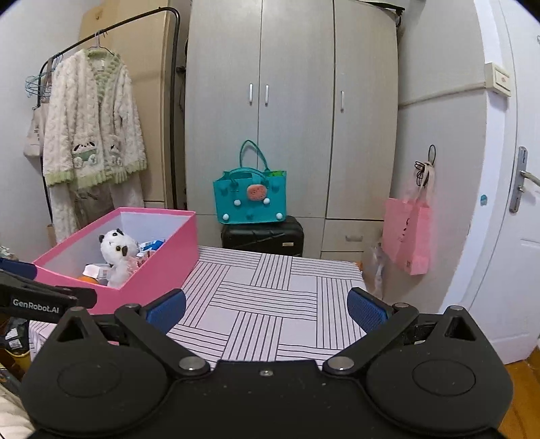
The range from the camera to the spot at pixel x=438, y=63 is 637 millimetres.
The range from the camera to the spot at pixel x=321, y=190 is 1187 millimetres.
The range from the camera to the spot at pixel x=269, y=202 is 1027 millimetres.
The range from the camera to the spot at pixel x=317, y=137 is 1086 millimetres.
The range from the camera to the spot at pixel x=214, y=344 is 318 millimetres.
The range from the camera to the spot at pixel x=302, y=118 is 1052 millimetres.
